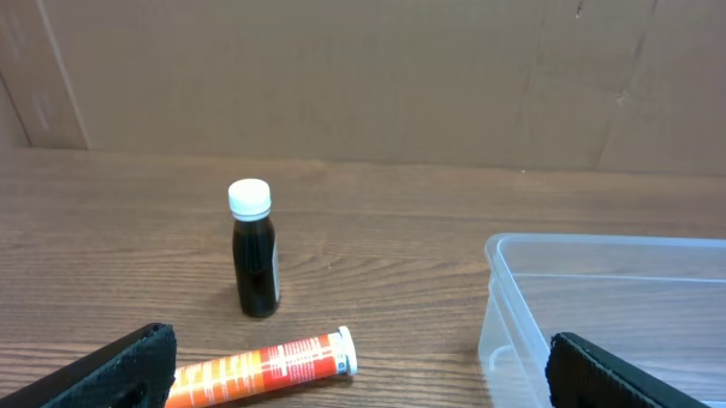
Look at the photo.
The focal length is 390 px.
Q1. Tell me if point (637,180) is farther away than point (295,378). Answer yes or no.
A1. Yes.

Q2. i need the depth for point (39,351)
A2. Around 28.5 cm.

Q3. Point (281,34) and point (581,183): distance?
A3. Around 48.8 cm.

